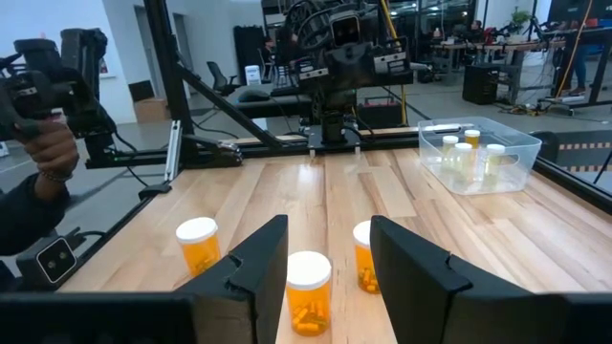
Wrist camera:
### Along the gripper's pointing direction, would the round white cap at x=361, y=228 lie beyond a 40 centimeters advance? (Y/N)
N.

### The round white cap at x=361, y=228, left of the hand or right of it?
Right.

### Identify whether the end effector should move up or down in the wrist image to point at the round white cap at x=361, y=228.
Down.

